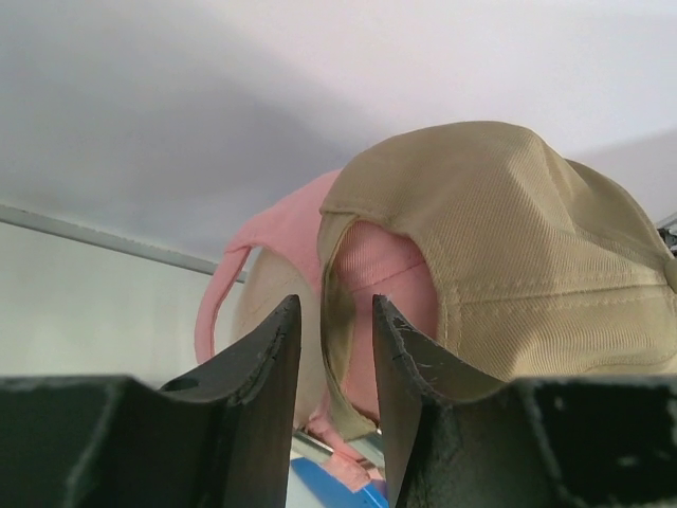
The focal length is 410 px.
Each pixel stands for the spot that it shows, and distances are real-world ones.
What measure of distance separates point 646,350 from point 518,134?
0.090 meters

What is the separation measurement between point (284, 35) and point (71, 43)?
195 millimetres

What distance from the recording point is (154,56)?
15.53 inches

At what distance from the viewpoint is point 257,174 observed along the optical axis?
1.758 ft

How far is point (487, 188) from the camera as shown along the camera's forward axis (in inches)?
5.67

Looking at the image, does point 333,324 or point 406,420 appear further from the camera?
point 333,324

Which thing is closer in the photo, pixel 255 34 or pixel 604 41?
pixel 255 34

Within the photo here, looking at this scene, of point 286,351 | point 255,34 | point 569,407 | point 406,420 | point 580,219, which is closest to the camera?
point 569,407

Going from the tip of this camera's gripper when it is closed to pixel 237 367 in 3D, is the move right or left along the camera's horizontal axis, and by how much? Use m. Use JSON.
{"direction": "left", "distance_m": 0.019}

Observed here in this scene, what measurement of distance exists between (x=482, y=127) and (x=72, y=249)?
0.531 metres

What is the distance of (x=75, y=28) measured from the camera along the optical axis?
364mm

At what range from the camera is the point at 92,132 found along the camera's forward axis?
0.449 meters

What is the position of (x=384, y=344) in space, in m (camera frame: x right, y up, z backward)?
(0.011, -0.023, -0.105)

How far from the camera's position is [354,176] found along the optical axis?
168 millimetres

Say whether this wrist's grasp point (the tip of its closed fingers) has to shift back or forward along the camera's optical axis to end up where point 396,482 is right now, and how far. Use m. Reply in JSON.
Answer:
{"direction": "back", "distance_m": 0.063}

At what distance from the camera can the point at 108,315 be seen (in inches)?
19.63

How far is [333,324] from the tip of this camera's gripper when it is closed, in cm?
0.7

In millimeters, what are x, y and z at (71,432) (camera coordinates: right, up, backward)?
(-21, -14, -31)

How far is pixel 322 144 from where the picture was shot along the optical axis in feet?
1.690

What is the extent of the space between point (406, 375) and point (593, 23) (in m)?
0.530

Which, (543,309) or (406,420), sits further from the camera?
(543,309)

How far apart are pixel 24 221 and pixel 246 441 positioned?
1.937ft

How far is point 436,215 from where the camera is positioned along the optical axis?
0.466ft

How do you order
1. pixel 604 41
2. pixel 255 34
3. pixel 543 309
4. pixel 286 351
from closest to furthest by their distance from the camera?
pixel 286 351
pixel 543 309
pixel 255 34
pixel 604 41

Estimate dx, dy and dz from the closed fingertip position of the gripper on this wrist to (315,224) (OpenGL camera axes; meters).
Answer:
(-0.009, 0.032, -0.033)

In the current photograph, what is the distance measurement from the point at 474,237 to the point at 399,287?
0.031m

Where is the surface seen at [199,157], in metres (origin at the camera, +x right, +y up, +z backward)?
(-0.173, 0.118, -0.499)
